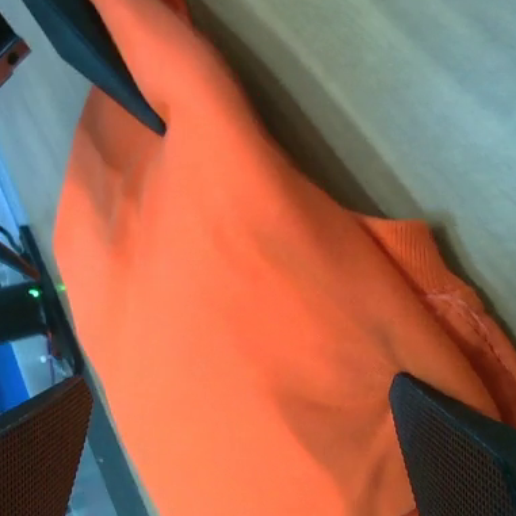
- distance from fingertips to the shirt at (232, 259): 1.9 inches
